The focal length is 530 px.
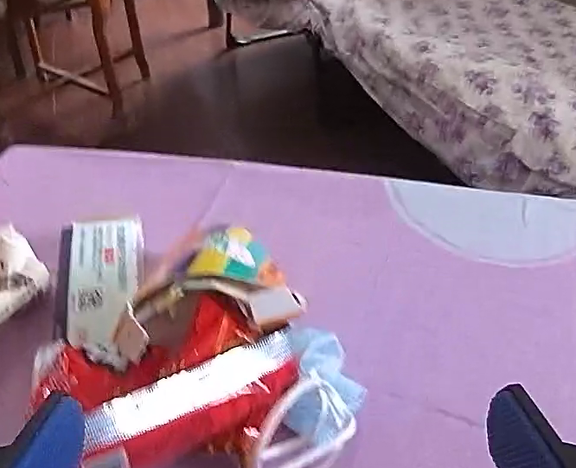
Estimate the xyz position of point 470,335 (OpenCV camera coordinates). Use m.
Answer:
(0.091, 0.050, 0.252)

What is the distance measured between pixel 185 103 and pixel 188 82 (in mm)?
155

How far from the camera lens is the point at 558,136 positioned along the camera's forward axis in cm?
67.5

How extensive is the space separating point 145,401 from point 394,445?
11.4 centimetres

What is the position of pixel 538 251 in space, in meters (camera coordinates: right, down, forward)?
(0.150, 0.010, 0.294)

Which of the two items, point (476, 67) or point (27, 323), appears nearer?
point (27, 323)

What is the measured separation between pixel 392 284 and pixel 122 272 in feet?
0.474

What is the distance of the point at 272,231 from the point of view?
0.322 m

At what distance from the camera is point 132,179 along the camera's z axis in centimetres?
37.6

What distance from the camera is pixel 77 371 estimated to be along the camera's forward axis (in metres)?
0.187

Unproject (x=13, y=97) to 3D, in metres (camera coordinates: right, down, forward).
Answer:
(-1.009, -0.509, 1.730)

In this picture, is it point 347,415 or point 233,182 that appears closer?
point 347,415

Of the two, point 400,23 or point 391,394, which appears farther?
point 400,23

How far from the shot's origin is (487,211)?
12.84 inches

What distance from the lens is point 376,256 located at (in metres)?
0.300

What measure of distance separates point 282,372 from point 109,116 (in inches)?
59.89

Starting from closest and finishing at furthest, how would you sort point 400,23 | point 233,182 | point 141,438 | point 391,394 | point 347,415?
1. point 141,438
2. point 347,415
3. point 391,394
4. point 233,182
5. point 400,23

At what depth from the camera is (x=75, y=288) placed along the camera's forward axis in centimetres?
26.1

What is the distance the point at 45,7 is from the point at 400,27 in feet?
2.925

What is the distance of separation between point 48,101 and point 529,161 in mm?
1573

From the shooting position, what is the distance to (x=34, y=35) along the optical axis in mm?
1639

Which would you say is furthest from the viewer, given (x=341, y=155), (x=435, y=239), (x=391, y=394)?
(x=341, y=155)

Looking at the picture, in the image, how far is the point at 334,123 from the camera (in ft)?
4.659
